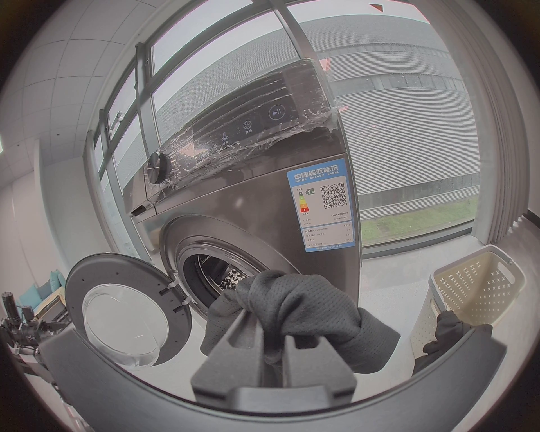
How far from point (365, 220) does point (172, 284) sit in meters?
1.070

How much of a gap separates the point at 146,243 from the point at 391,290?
1121mm

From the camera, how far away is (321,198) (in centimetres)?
16.2

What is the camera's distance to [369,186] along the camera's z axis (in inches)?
30.72

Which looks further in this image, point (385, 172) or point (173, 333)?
point (385, 172)

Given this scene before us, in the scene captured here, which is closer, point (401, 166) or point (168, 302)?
point (168, 302)

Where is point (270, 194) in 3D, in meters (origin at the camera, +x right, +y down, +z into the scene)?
(-0.001, -0.026, 0.180)

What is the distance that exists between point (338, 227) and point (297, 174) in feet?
0.264

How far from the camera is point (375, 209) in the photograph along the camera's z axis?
2.694ft

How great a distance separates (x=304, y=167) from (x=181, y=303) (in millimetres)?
512

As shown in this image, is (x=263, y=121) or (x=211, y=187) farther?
(x=211, y=187)

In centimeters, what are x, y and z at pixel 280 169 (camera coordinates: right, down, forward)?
(1.1, -5.4, 16.5)

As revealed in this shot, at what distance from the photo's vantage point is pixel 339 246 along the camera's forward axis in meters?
0.175

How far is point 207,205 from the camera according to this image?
219 mm

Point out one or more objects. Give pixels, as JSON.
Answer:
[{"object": "cream basket", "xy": [477, 280]}]

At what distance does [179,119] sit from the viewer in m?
1.012

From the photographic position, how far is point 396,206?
765 mm

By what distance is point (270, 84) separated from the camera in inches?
5.15
